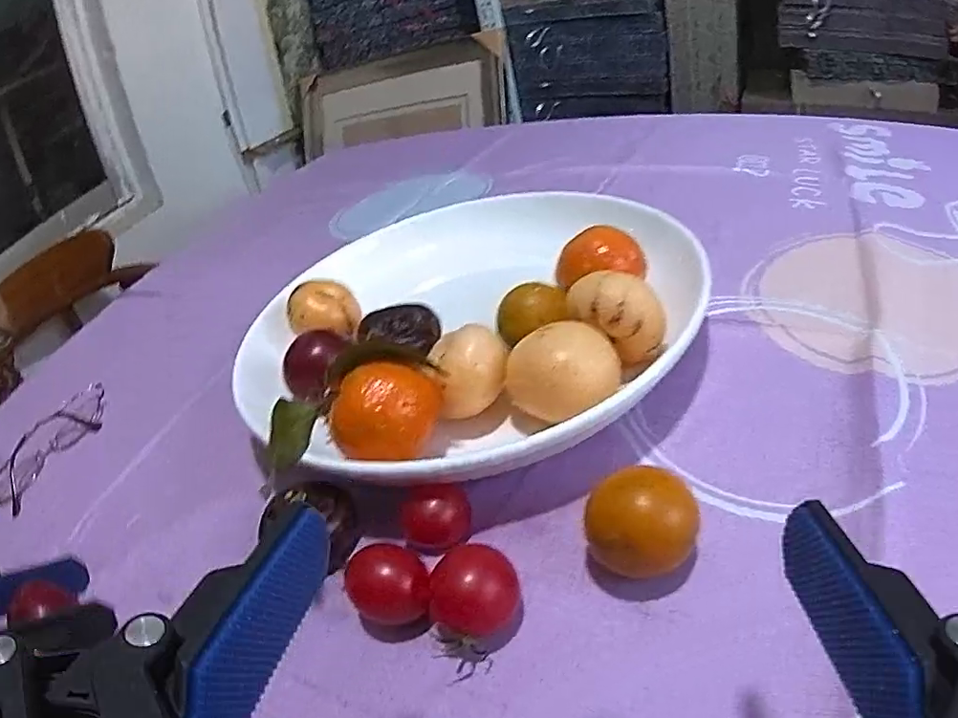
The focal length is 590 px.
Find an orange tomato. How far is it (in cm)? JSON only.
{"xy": [640, 514], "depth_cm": 17.8}
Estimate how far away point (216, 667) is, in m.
0.06
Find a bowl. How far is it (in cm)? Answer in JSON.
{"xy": [454, 260], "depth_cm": 39.3}
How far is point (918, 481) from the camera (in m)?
0.20
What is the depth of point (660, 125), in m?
0.64
